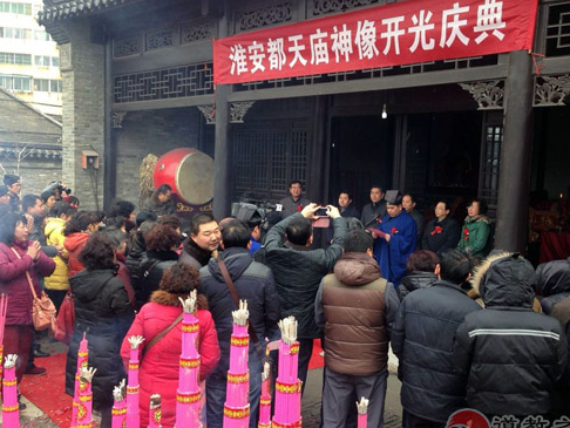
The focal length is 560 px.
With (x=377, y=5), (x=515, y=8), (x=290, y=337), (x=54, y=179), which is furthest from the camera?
(x=54, y=179)

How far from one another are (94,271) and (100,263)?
82 millimetres

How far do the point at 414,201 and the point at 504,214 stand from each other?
2622mm

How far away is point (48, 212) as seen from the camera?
775cm

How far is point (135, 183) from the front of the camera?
11.7 metres

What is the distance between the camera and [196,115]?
12160mm

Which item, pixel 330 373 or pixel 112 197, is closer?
pixel 330 373

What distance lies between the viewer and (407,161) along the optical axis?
29.3 ft

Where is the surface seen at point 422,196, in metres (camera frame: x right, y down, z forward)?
(2.31, -0.29, 9.37)

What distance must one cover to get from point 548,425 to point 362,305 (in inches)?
50.8

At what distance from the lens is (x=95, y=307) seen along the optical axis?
12.8 ft

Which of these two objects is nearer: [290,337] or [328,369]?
[290,337]

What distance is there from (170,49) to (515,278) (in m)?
8.06

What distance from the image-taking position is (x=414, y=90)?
27.7 ft

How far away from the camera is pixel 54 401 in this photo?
5.25m

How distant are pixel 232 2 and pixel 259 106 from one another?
7.27 ft

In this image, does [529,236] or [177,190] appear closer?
[529,236]

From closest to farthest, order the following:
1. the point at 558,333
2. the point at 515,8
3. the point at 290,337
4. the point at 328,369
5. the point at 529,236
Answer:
1. the point at 290,337
2. the point at 558,333
3. the point at 328,369
4. the point at 515,8
5. the point at 529,236

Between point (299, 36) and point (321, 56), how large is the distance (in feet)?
1.70

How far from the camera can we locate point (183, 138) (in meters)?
12.3

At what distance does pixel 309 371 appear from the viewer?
20.1ft

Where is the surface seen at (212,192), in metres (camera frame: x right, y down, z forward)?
(-1.29, -0.38, 10.07)

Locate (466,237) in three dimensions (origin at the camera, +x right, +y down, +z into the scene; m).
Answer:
(2.29, 0.30, 7.05)
